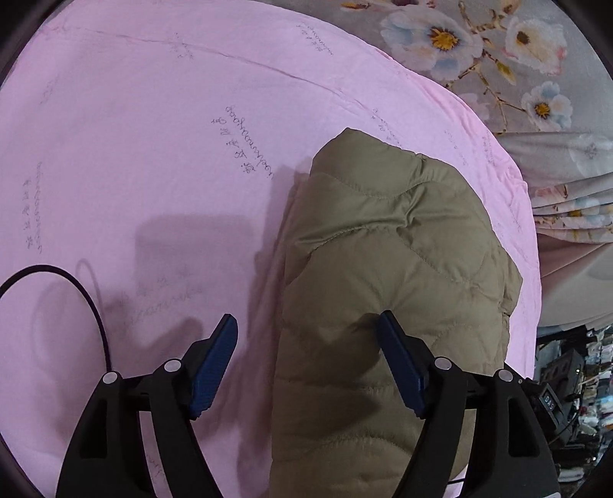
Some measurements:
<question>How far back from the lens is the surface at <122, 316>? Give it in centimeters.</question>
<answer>~11.2cm</answer>
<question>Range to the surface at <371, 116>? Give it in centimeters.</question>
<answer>~29.7cm</answer>
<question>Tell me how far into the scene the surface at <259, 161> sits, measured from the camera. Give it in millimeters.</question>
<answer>~175mm</answer>
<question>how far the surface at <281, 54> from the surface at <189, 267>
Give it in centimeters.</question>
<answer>~31.0cm</answer>
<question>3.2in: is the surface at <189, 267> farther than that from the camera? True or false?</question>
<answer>true</answer>
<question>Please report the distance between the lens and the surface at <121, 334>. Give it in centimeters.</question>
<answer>~10.8cm</answer>
